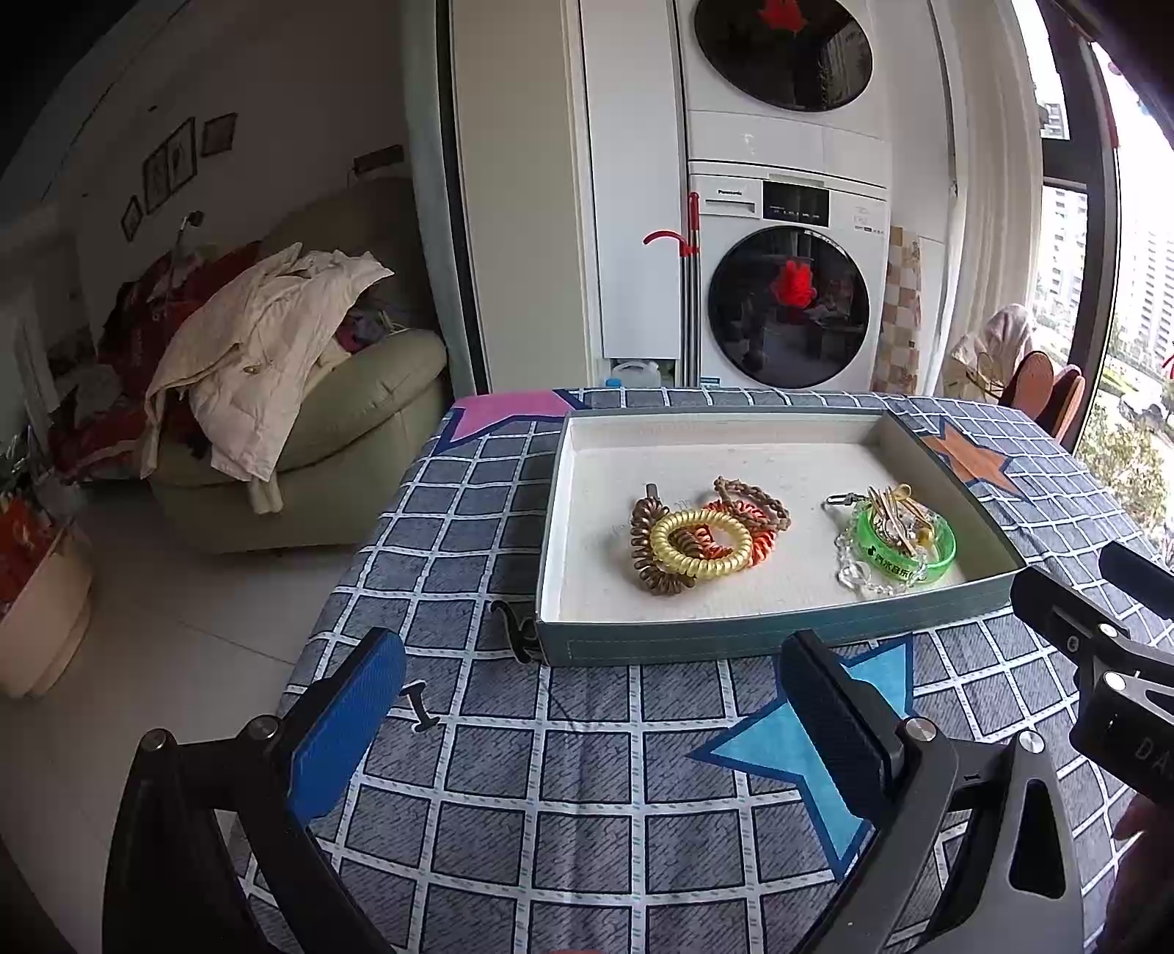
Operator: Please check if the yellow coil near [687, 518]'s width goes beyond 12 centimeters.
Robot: No.
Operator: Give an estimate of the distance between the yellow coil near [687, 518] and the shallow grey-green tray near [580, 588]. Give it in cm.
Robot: 7.3 centimeters.
